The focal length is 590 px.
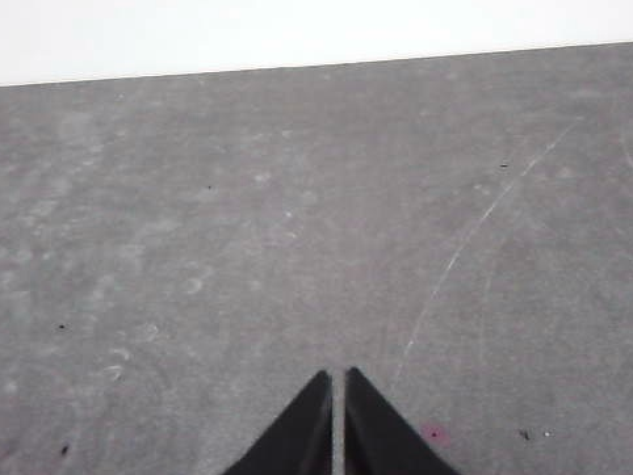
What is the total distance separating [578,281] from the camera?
12.81 inches

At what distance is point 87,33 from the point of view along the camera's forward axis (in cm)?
65.6

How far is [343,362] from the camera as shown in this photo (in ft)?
0.94

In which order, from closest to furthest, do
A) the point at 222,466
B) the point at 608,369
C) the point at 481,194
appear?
the point at 222,466
the point at 608,369
the point at 481,194

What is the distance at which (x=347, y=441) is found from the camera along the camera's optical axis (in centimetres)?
10.7

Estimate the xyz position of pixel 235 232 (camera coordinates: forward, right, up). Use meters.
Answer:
(0.397, -0.054, 0.003)

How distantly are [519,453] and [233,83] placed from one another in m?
0.52

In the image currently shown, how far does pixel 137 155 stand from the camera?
0.51 metres

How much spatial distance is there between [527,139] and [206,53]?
1.216ft

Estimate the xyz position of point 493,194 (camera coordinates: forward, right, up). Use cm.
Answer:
(41.3, 12.4, 3.0)

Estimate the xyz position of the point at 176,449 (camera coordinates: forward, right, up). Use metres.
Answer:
(0.252, -0.059, -0.090)

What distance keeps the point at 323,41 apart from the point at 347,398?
0.61m

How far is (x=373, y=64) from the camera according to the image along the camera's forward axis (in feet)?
2.21

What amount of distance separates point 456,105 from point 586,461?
38.8cm

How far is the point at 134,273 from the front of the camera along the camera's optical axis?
364 millimetres

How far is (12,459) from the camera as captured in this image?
253mm

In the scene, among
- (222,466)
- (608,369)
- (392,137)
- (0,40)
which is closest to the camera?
(222,466)

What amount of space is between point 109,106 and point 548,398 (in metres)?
0.52

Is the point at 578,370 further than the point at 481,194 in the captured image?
No

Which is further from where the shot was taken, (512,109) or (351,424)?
(512,109)

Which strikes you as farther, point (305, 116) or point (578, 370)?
point (305, 116)

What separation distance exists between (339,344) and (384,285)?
0.05 m

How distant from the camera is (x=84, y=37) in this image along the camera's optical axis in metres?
0.66
